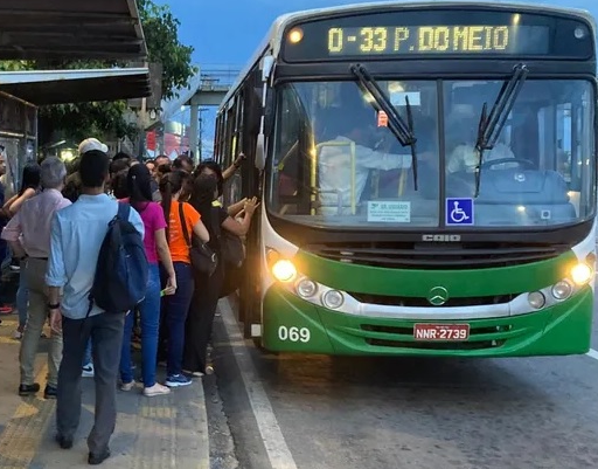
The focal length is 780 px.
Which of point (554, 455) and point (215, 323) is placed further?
point (215, 323)

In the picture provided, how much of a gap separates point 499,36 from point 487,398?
2.99 meters

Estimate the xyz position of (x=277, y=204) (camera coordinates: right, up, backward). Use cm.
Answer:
(-17, 24, -617)

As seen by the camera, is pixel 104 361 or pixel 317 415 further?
pixel 317 415

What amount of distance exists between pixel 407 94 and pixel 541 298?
191 centimetres

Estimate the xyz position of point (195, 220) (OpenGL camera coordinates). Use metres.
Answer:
(-0.83, 0.11, -6.29)

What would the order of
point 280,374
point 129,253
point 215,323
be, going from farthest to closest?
point 215,323 → point 280,374 → point 129,253

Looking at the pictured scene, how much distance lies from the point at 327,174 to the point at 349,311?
3.54ft

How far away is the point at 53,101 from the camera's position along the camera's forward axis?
40.7 feet

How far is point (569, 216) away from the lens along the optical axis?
20.0 ft

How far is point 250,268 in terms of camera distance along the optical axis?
700cm

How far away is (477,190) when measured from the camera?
599 cm

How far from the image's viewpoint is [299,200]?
6138mm

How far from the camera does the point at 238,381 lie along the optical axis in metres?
7.01

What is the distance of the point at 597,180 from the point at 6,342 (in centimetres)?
552

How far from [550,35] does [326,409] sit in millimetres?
3490

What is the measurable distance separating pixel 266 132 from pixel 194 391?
7.10 feet

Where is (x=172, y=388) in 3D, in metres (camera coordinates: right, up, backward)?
(-1.02, -1.25, -6.35)

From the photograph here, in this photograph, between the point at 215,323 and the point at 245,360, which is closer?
the point at 245,360

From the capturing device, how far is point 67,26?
8.32 metres

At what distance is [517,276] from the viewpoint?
5.96 metres

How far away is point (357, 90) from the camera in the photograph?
6114mm

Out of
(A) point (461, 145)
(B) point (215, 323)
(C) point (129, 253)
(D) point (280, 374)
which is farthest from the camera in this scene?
(B) point (215, 323)
